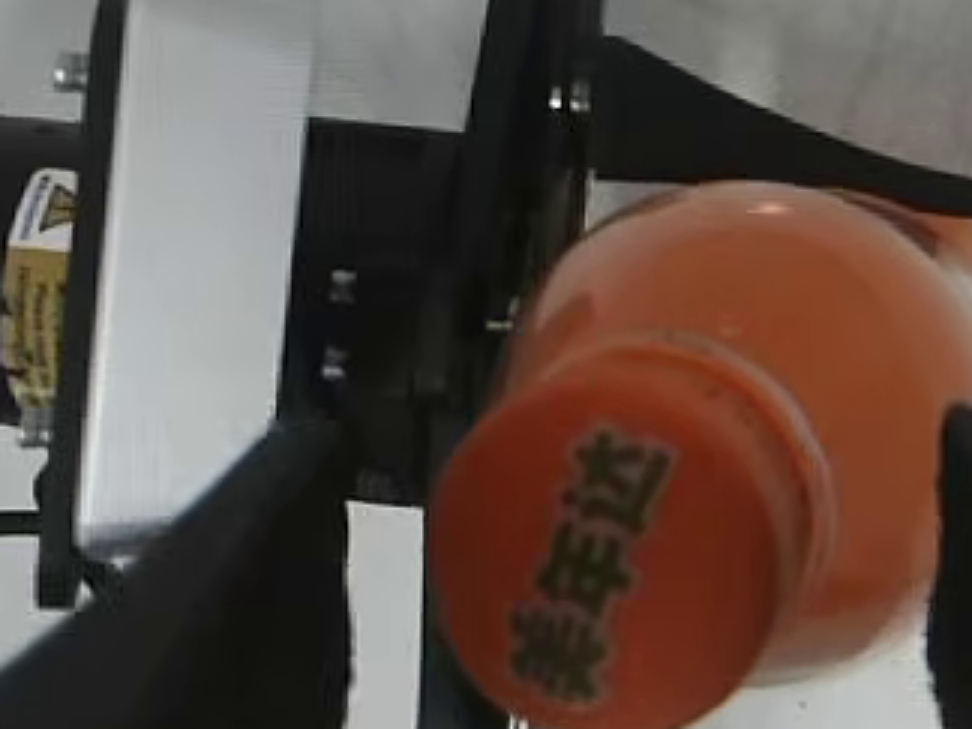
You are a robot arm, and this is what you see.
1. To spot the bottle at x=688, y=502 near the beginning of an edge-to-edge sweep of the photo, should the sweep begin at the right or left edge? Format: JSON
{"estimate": "right"}
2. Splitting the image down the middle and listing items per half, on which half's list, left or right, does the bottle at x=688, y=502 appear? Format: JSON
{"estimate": "right"}
